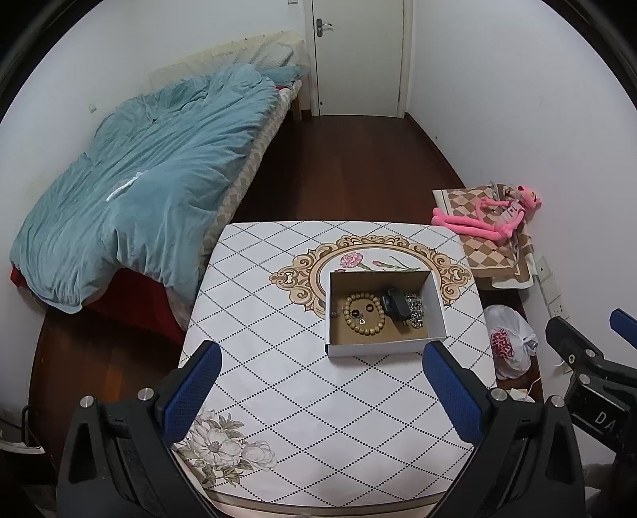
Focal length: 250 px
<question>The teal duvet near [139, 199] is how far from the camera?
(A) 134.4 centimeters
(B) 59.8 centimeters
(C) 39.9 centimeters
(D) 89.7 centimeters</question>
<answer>(C) 39.9 centimeters</answer>
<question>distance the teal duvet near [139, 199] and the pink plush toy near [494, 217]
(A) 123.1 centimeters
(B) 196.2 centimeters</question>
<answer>(A) 123.1 centimeters</answer>
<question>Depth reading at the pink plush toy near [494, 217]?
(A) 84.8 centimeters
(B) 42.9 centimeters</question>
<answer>(A) 84.8 centimeters</answer>
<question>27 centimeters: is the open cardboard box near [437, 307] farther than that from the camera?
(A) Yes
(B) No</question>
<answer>(A) Yes</answer>
